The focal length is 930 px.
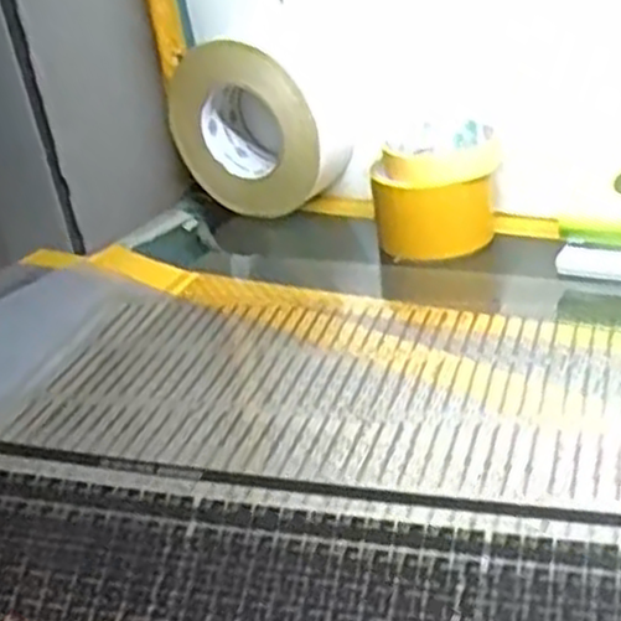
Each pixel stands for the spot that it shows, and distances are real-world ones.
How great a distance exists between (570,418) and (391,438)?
0.303ft

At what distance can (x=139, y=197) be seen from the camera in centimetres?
110.4

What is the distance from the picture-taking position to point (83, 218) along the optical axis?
109.9 cm

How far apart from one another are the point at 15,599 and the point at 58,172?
0.815 metres

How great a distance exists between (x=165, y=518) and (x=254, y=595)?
0.044 m

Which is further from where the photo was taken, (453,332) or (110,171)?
(110,171)

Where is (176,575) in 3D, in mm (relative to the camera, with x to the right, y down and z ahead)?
(-45, 90, 313)

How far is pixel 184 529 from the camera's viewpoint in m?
0.319

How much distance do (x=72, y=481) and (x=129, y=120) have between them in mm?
780

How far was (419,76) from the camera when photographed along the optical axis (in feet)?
2.595

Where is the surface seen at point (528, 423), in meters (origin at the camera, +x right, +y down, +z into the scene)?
(0.111, 0.057, 0.465)

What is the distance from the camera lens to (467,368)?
0.520 metres

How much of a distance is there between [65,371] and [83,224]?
0.539 metres

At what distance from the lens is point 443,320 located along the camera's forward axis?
1.883 feet

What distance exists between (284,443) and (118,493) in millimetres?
164

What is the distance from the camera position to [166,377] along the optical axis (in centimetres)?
56.8

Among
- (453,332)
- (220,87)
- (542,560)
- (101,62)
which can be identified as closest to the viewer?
(542,560)

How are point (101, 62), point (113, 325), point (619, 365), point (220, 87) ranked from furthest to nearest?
1. point (101, 62)
2. point (220, 87)
3. point (113, 325)
4. point (619, 365)

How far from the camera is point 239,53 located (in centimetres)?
71.6

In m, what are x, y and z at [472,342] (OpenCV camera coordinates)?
(0.096, 0.019, 0.543)

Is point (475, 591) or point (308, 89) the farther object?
point (308, 89)

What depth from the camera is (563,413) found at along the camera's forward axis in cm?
46.7
